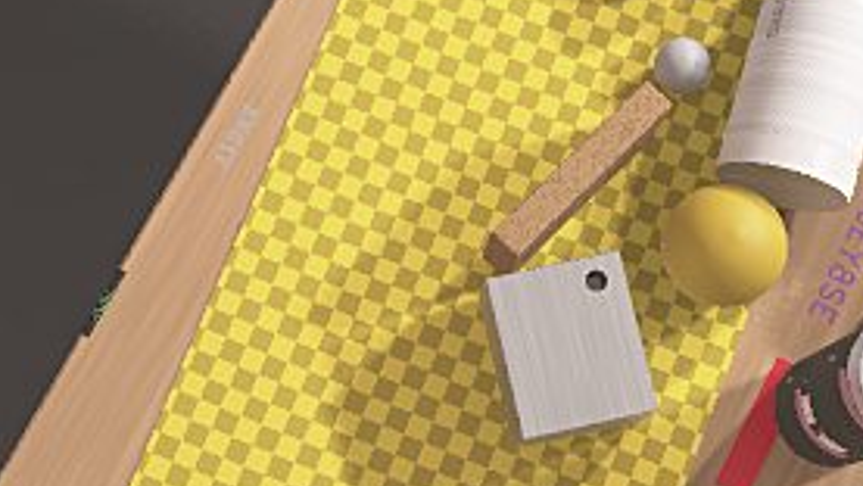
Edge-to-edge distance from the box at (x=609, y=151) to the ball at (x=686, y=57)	0.019m
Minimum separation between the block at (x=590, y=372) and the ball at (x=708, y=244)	0.024m
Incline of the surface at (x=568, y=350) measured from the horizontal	0 deg
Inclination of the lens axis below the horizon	78 deg
